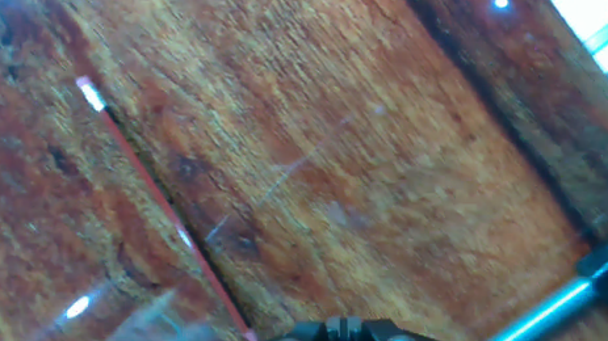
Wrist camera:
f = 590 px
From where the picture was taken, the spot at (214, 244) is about 350 mm away.
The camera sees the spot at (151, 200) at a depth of 351 mm.
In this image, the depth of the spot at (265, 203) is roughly 344 mm.
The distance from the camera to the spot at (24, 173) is 356 mm.
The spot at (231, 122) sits 341 mm from the camera.
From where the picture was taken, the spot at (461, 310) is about 341 mm away.
